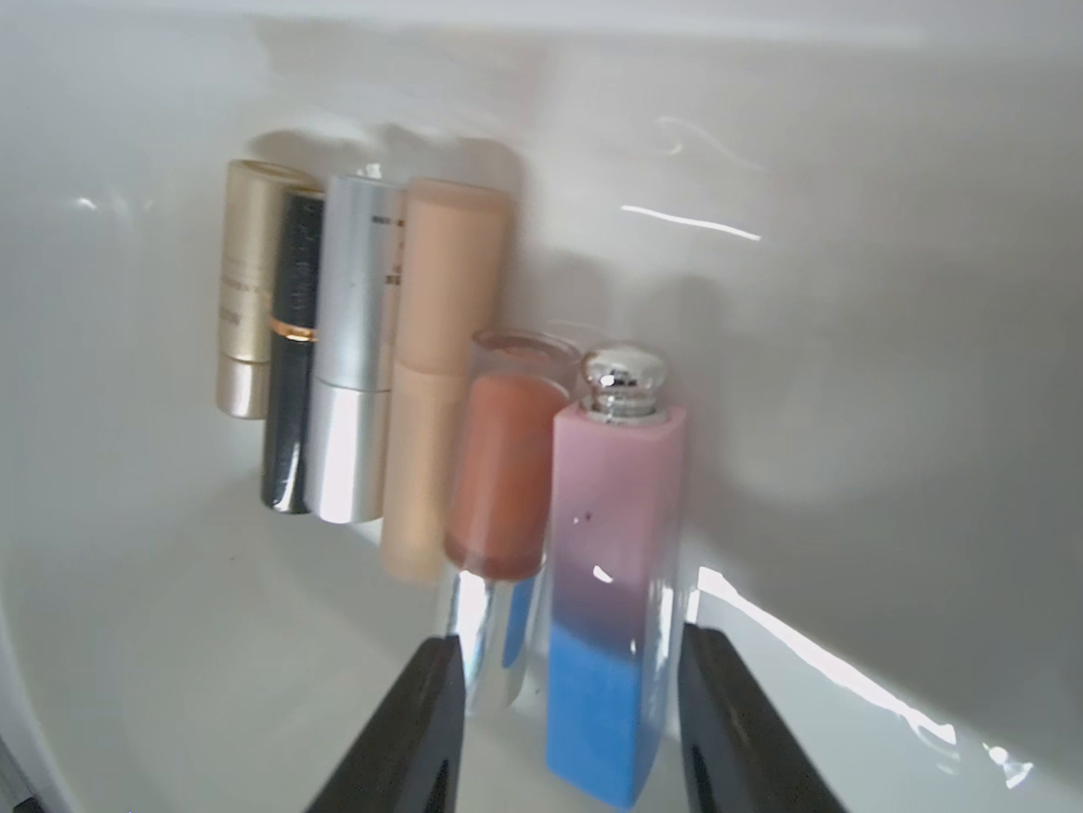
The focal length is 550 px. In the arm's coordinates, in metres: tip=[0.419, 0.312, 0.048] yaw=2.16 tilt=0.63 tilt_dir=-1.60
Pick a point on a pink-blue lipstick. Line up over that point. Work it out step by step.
Pink-blue lipstick: pixel (610, 576)
Going straight down, the gripper lands at: (573, 641)
Offset right in the image: about 0.007 m
Offset up in the image: about 0.014 m
Image right, in the arm's axes = (cos(yaw), sin(yaw)) = (cos(2.16), sin(2.16)) = (-0.556, 0.831)
Image up, in the arm's axes = (-sin(yaw), cos(yaw)) = (-0.831, -0.556)
Move = offset right * image right + offset up * image up = 0.007 * (-0.556, 0.831) + 0.014 * (-0.831, -0.556) = (-0.016, -0.002) m
Goal = tip + move = (0.419, 0.312) + (-0.016, -0.002) = (0.403, 0.310) m
Length of the move = sqrt((-0.016)^2 + (-0.002)^2) = 0.016 m
Already lined up (within 0.02 m)? 0.016 < 0.02, so yes
